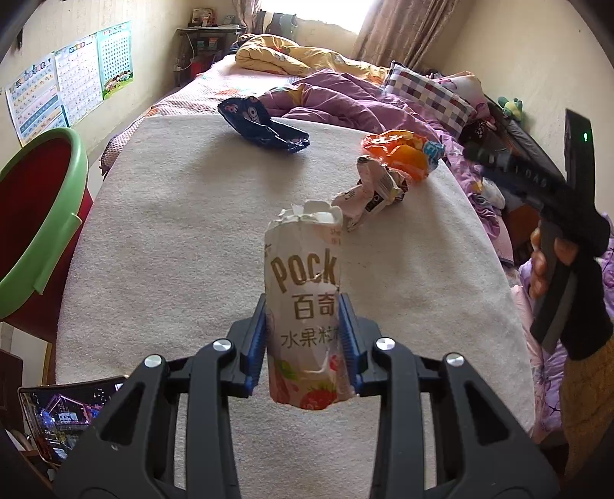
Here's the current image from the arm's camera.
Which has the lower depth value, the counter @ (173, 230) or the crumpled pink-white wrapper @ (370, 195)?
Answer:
That's the counter.
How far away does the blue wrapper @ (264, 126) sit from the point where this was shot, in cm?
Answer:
Around 25.4 cm.
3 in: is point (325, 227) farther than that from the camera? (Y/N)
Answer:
Y
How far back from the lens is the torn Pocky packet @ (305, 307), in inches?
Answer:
About 3.6 in from the camera.
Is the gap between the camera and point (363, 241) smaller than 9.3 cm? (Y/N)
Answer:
N
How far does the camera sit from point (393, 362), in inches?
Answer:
Point (393, 362) sits about 2.6 in away.
